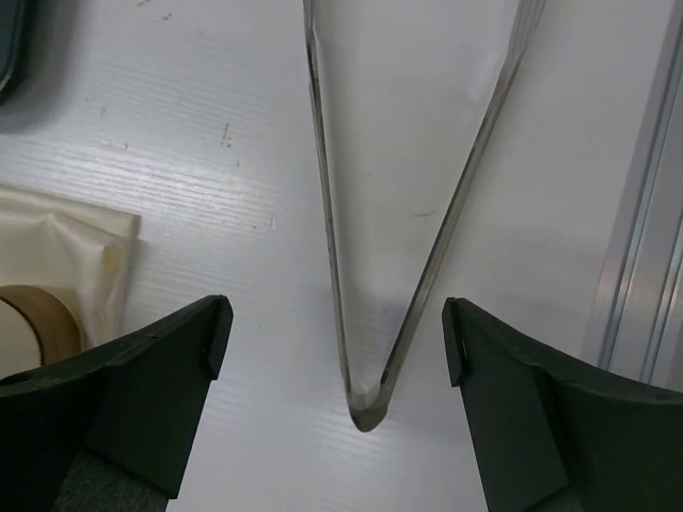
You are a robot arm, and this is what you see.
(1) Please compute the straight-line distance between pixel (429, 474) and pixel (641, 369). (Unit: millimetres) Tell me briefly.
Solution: The real-world distance between pixel (429, 474) and pixel (641, 369) is approximately 142 millimetres.
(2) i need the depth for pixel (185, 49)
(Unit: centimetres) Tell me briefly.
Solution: The distance from the camera to pixel (185, 49) is 23.3 centimetres.
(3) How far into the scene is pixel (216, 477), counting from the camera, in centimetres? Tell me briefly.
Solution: Measured from the camera, pixel (216, 477) is 24.6 centimetres away.
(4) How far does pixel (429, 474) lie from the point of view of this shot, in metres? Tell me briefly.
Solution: The z-distance from the camera to pixel (429, 474) is 0.250 metres.
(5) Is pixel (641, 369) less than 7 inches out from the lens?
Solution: no
